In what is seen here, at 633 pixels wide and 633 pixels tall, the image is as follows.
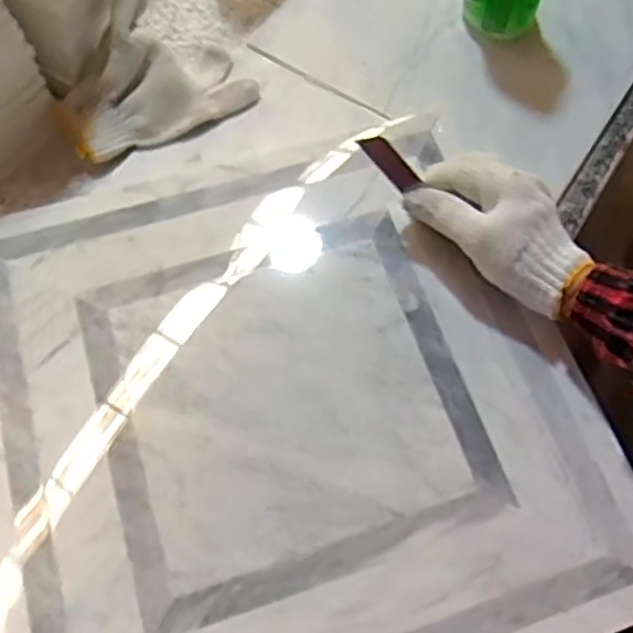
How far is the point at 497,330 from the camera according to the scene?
530 mm

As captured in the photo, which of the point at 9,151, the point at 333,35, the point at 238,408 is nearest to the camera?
the point at 238,408

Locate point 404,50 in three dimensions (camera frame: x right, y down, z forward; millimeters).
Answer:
(79, -240, 668)

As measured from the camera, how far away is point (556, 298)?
490 mm

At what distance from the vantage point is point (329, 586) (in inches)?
17.98

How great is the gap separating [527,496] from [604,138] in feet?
1.041

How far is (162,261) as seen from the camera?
0.551 m

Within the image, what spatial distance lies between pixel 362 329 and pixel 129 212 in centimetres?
19.9

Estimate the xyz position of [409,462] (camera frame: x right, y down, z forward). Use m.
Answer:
(0.060, 0.094, 0.490)

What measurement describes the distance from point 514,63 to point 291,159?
22.2 cm

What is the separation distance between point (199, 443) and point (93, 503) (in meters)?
0.073

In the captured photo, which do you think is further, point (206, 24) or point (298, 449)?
point (206, 24)

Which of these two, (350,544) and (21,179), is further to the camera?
(21,179)

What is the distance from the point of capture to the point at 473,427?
500 millimetres

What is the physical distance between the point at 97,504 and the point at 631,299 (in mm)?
352

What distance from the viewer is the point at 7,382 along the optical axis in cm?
50.7

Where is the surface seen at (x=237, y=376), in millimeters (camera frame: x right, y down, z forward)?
(-53, 40, 515)

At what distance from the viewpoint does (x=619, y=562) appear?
467 mm

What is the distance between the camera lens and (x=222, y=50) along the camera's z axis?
2.152 ft

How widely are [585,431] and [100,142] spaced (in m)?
0.423

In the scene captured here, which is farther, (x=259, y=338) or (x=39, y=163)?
(x=39, y=163)

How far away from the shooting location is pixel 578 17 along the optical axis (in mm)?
687

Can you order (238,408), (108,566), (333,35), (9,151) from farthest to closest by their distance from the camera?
(333,35) → (9,151) → (238,408) → (108,566)
